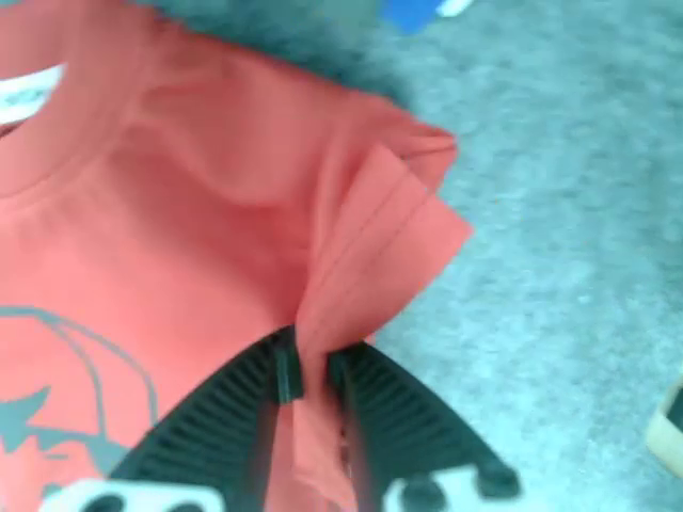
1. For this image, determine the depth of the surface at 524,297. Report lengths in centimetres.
16.2 cm.
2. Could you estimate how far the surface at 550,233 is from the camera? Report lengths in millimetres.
152 mm.
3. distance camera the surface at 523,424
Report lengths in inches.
7.2 in.
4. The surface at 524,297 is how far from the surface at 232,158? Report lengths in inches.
4.1 in.
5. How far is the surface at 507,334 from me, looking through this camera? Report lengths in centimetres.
16.8 cm.
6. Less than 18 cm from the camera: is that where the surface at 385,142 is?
Yes.
